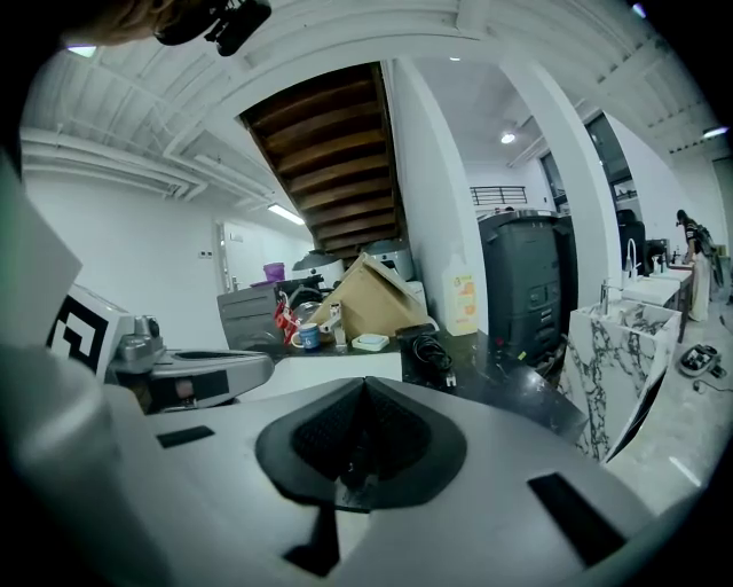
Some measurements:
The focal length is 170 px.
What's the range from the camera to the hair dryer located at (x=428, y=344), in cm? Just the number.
40.3
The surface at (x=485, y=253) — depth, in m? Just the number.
0.886
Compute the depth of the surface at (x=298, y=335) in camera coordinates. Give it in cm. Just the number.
61.9
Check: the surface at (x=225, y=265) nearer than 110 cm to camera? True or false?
False.
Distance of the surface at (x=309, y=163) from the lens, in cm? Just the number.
152.7
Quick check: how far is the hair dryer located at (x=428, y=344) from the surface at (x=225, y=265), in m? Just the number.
2.886
